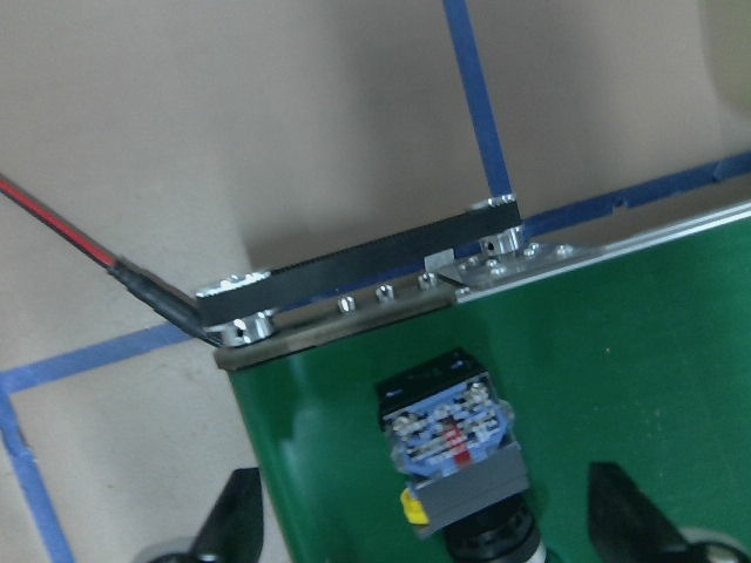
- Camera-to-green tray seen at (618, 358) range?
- Depth: 18.9 centimetres.
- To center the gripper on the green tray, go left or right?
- My answer: right.
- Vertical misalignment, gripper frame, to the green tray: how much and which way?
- 2.8 centimetres up in the wrist view.
